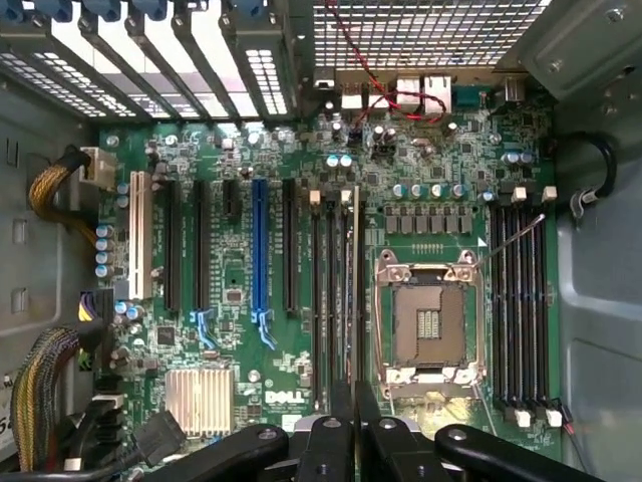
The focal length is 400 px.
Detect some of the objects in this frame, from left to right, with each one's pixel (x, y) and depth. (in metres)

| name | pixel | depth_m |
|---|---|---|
| multicolored cable bundle | [32, 417] | 0.193 |
| multicolored cable bundle | [43, 190] | 0.210 |
| white expansion slot | [140, 223] | 0.264 |
| black cable connector | [162, 436] | 0.221 |
| black RAM slot | [173, 230] | 0.273 |
| black expansion slot | [201, 193] | 0.270 |
| silver heatsink | [201, 401] | 0.267 |
| black RAM slot | [230, 188] | 0.270 |
| blue expansion slot | [260, 206] | 0.270 |
| black RAM slot | [289, 198] | 0.270 |
| black RAM slot | [330, 255] | 0.275 |
| black RAM slot | [342, 314] | 0.274 |
| black RAM slot | [361, 341] | 0.270 |
| green computer motherboard | [417, 261] | 0.276 |
| black RAM slot | [500, 366] | 0.270 |
| black RAM slot | [512, 250] | 0.271 |
| black RAM slot | [527, 280] | 0.269 |
| black RAM slot | [542, 320] | 0.269 |

